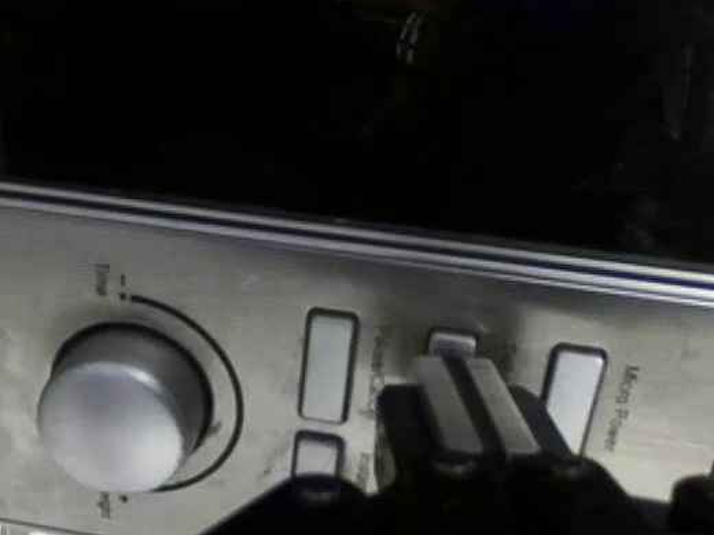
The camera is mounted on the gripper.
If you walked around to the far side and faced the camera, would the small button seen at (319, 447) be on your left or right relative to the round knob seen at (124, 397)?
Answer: Left.
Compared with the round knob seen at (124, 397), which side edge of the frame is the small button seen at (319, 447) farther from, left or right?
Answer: Left.
